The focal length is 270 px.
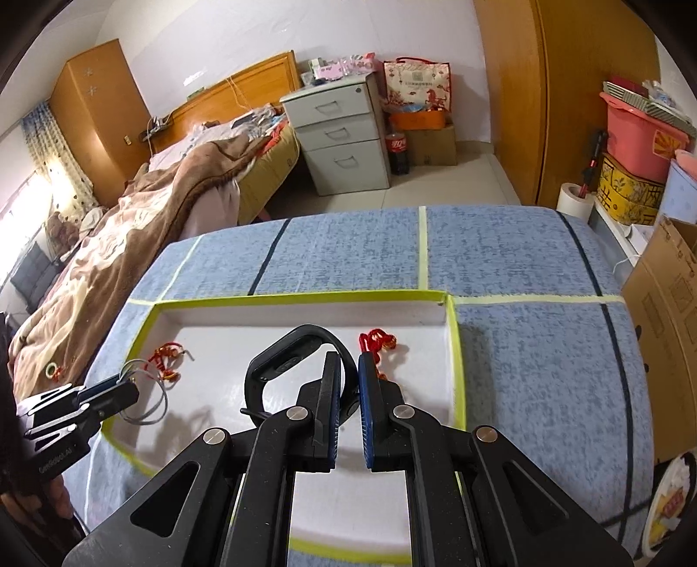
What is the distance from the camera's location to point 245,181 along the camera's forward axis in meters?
0.875

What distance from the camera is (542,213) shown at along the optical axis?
212 millimetres

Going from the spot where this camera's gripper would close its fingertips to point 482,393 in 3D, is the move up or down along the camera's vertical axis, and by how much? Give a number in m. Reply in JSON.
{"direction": "down", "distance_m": 0.023}

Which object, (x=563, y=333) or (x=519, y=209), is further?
(x=519, y=209)

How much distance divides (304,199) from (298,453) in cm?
145.0

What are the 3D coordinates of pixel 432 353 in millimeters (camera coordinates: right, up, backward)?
(55, -38, -163)

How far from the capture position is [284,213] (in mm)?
1354

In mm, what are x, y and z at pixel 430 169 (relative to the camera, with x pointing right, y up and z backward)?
(454, 669, -1300)

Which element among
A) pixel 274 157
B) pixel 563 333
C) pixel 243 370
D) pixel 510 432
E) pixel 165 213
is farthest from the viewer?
pixel 274 157

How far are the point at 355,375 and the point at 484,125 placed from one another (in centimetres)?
169.7

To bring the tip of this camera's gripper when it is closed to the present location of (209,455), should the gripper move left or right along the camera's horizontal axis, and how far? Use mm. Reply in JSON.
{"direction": "left", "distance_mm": 37}

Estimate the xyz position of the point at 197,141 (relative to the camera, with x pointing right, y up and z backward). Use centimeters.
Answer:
(-92.0, 93.8, -127.3)

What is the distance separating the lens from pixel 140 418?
0.178 m

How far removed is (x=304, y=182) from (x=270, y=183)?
0.473m

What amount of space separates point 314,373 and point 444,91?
1450mm

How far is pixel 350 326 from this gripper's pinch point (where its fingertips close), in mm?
62

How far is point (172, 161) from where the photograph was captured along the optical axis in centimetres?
133.4

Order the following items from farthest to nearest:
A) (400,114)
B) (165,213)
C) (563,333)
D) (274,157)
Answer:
(400,114) → (274,157) → (165,213) → (563,333)

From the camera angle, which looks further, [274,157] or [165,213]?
[274,157]

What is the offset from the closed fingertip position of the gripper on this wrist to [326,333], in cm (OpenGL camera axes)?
(-1.2, 1.6, -1.0)

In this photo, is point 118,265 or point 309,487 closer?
point 309,487

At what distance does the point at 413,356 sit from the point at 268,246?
0.199 m

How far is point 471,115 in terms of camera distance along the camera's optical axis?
1.183 meters

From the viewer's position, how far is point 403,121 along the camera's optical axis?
3.763ft

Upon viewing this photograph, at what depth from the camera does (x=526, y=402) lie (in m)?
0.124

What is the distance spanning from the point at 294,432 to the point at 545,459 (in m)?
0.142

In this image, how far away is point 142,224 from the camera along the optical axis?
759 millimetres
